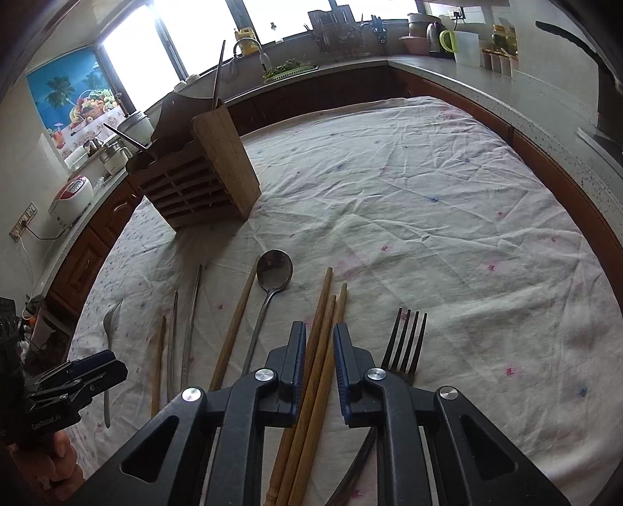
<question>the spot at pixel (302, 92) further from lens than the spot at pixel (495, 330)
(yes/no)</question>
<answer>yes</answer>
<question>Please tell me the depth of the spot at pixel (247, 272) as seen from the camera. Round it.</question>
<answer>22 centimeters.</answer>
<question>Which is nearer to the camera, would you say: the spot at pixel (163, 131) or the spot at pixel (331, 69)?</question>
<answer>The spot at pixel (163, 131), I think.</answer>
<question>By how much does the camera's distance to the spot at pixel (394, 149) exceed its distance to the spot at pixel (491, 164)? Round it.</question>
<answer>Close to 7 centimeters.</answer>
<question>how far is it the spot at pixel (495, 330) to the spot at pixel (163, 131)
Round it.</question>
<answer>Close to 42 centimeters.</answer>
<question>Distance from the spot at pixel (302, 92) to the spot at pixel (491, 164)? Round it.</question>
<answer>108 centimeters or so.</answer>
